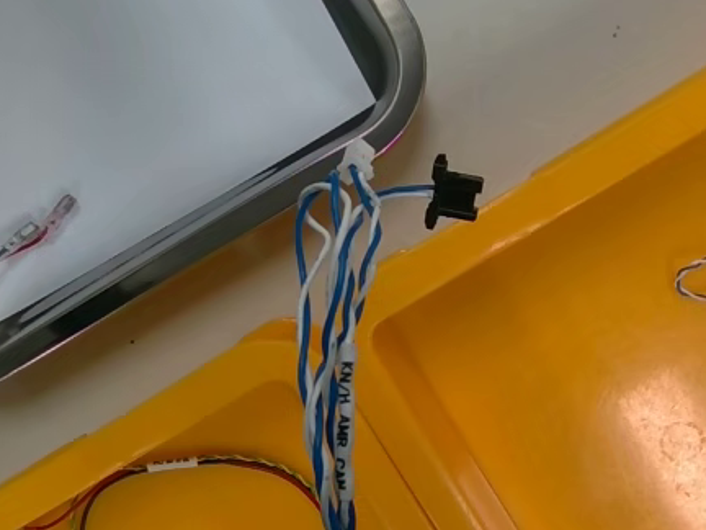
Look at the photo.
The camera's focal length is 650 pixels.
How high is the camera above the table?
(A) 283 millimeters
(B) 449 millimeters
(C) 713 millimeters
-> (A) 283 millimeters
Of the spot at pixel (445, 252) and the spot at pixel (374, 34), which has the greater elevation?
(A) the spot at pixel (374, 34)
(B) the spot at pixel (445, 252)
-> (B) the spot at pixel (445, 252)
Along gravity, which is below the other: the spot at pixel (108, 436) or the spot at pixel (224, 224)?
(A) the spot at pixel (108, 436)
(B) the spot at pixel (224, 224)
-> (B) the spot at pixel (224, 224)
